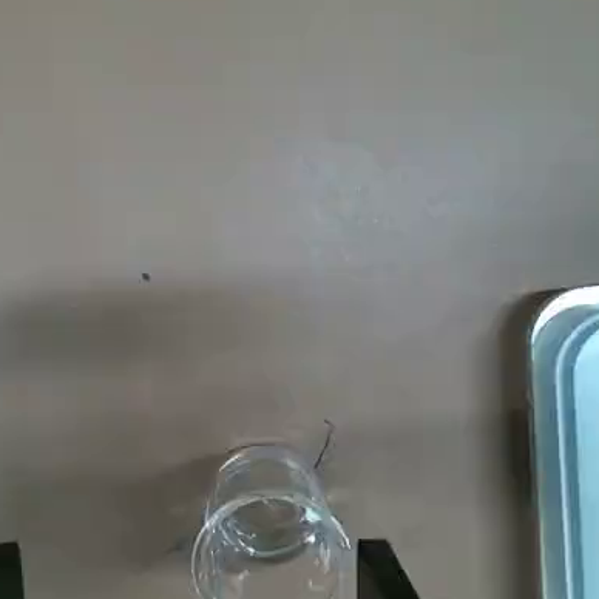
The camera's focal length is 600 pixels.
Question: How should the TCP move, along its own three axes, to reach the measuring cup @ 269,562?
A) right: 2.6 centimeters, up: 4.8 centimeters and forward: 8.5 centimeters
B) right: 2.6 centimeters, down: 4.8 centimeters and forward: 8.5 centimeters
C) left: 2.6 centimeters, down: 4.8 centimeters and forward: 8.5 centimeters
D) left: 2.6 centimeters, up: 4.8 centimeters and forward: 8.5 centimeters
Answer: B

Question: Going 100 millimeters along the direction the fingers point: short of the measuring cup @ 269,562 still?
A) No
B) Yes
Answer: A

